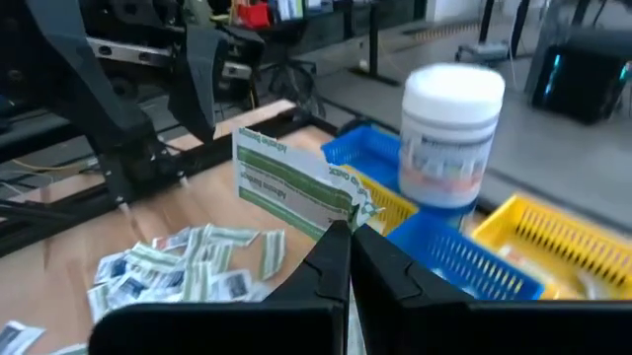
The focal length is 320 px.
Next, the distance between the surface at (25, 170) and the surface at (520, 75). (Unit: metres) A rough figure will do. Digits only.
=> 4.2
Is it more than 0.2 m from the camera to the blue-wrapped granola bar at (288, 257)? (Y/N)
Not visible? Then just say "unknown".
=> unknown
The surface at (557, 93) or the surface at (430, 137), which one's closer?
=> surface at (430, 137)
